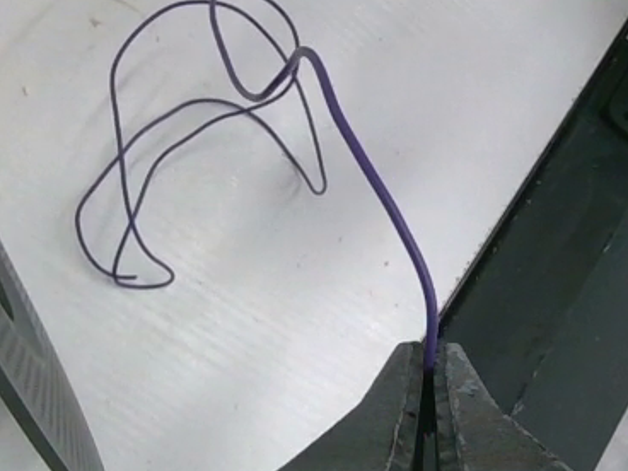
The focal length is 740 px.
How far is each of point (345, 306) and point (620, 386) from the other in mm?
184

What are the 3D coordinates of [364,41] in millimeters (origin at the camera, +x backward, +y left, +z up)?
(-428, -29, 110)

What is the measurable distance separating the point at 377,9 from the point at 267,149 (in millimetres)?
109

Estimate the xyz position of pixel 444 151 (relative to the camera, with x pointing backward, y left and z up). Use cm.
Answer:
(-42.9, -7.6, 4.9)

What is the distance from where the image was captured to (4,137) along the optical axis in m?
0.378

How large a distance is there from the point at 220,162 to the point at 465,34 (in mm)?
168

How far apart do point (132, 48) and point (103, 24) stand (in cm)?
1.7

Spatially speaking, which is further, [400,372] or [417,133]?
[417,133]

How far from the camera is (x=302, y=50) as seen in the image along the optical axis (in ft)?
1.357

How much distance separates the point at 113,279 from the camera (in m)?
0.378

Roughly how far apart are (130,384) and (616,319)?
28.5cm

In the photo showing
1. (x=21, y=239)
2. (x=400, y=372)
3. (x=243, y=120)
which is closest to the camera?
(x=400, y=372)

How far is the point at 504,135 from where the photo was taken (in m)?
0.438

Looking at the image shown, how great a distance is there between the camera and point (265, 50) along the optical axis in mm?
414

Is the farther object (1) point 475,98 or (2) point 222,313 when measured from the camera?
(1) point 475,98

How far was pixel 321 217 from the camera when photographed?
0.407 m

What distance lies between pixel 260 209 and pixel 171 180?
0.152ft

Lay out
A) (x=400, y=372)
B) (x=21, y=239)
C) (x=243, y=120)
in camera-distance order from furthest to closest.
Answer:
(x=243, y=120), (x=21, y=239), (x=400, y=372)

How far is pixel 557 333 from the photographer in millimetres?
427

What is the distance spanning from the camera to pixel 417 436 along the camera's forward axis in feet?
0.306

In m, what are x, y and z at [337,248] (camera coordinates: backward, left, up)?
(-0.406, -0.013, -0.008)

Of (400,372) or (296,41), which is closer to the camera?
(400,372)

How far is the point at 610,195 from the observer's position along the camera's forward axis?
1.479 feet
